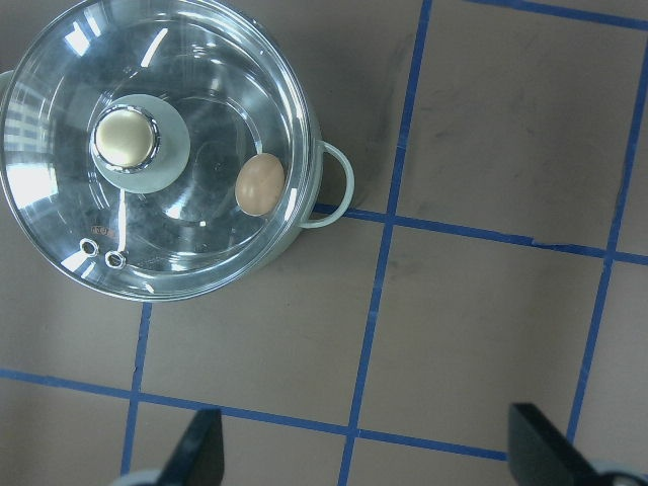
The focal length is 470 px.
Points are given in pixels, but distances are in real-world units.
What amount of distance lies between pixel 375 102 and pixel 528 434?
1.340 ft

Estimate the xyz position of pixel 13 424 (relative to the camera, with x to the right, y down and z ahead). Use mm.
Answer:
(-358, 209, 525)

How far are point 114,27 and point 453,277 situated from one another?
1.283 ft

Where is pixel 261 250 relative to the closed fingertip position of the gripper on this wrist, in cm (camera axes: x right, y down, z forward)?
(-6.4, -5.2, 20.7)

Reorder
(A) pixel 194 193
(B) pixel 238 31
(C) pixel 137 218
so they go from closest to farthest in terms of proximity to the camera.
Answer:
1. (B) pixel 238 31
2. (C) pixel 137 218
3. (A) pixel 194 193

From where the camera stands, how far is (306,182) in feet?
1.195

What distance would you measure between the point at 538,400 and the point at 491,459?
83 millimetres

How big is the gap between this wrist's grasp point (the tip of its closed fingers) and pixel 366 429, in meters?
0.388

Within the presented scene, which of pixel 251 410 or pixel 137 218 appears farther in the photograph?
pixel 251 410

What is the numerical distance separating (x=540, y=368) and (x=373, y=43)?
1.277ft

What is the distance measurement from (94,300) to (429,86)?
426 mm

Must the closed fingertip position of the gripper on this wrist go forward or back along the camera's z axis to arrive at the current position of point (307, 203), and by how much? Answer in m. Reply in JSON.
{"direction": "forward", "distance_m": 0.218}

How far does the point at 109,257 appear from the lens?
14.45 inches

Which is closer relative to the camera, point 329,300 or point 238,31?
point 238,31

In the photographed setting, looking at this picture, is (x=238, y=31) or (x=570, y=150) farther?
(x=570, y=150)

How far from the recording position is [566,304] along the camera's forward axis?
1.643 ft

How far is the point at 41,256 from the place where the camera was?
1.671ft

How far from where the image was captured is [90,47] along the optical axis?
37.6cm

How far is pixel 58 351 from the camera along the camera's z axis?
51.7 centimetres

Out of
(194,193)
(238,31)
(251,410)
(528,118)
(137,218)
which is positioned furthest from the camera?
(251,410)

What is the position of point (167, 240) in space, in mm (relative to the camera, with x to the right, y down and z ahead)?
(-150, 1, 433)

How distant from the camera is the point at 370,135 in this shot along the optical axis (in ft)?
1.610

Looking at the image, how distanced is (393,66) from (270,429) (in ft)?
1.356

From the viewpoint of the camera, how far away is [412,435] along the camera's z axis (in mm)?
515

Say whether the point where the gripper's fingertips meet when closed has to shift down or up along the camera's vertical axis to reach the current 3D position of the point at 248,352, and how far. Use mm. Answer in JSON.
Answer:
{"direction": "down", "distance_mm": 64}

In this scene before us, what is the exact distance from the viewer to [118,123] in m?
0.300

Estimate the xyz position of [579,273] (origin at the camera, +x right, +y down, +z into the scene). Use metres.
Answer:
(0.266, 0.036, 0.498)
